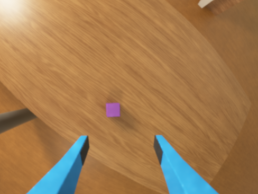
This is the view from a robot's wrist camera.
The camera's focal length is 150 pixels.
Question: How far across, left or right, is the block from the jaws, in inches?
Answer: left 0.8

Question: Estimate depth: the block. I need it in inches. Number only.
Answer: 14.7

